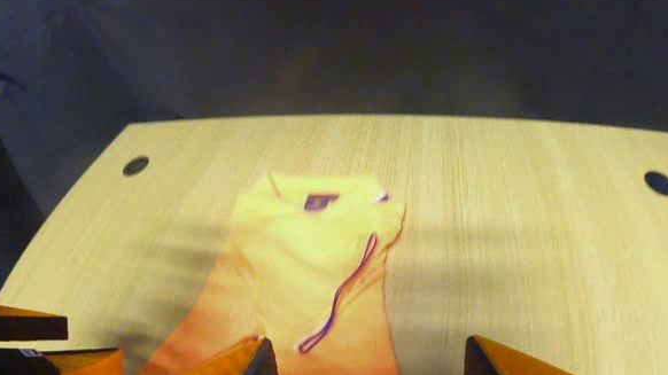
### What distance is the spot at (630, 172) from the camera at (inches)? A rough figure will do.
~15 in

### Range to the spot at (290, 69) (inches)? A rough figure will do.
~21 in

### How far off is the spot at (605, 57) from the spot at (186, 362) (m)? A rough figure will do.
~0.65 m

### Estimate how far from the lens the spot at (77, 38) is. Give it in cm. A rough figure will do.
~52 cm

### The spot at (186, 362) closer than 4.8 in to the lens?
no

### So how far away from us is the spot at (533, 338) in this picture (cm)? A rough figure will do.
~27 cm

